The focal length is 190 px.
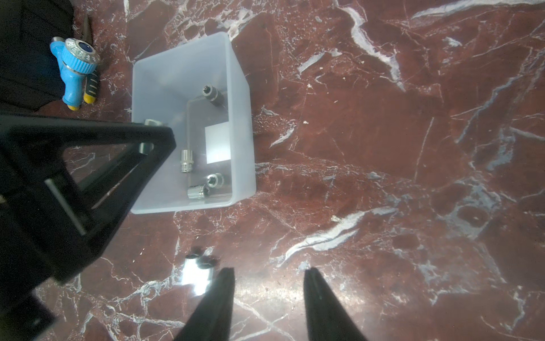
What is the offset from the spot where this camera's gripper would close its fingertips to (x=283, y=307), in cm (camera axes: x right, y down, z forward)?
(1.6, 8.4, 10.4)

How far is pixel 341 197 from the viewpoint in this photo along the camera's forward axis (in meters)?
0.197

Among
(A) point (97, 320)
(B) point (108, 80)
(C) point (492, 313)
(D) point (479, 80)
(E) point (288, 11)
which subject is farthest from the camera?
(B) point (108, 80)

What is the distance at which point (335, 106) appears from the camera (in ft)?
0.685

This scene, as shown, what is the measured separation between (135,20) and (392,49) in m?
0.381

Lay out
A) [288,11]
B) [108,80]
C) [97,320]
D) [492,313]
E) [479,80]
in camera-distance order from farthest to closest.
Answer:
[108,80], [97,320], [288,11], [479,80], [492,313]

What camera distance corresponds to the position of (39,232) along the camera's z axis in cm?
8.2

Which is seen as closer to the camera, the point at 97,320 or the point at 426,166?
the point at 426,166

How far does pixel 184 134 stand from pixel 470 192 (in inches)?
12.09

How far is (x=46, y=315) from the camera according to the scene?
0.069 meters

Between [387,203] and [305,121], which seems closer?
[387,203]

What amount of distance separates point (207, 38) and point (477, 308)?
31.7 centimetres

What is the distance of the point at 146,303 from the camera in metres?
0.245

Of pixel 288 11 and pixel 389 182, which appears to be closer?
pixel 389 182

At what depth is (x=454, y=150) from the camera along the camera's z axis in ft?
0.574

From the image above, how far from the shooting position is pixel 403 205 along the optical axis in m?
0.181

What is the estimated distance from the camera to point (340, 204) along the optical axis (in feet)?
0.644

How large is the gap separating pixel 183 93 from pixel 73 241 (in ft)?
0.661

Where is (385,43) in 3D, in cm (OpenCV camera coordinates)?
(12.4, -12.3, 20.2)

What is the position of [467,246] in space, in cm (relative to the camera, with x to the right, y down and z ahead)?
(17.2, 6.3, 16.4)

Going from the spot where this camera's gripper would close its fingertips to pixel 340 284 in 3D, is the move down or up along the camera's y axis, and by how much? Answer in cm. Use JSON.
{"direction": "down", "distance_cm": 5.5}

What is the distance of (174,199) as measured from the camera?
0.224m

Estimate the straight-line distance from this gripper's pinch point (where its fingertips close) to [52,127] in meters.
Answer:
0.115

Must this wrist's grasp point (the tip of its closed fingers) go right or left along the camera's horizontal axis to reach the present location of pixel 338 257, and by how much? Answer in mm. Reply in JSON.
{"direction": "right", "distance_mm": 70}

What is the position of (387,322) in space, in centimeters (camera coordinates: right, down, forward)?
(10.9, 13.0, 17.4)

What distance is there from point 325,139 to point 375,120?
5.2 cm

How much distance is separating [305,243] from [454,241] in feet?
0.424
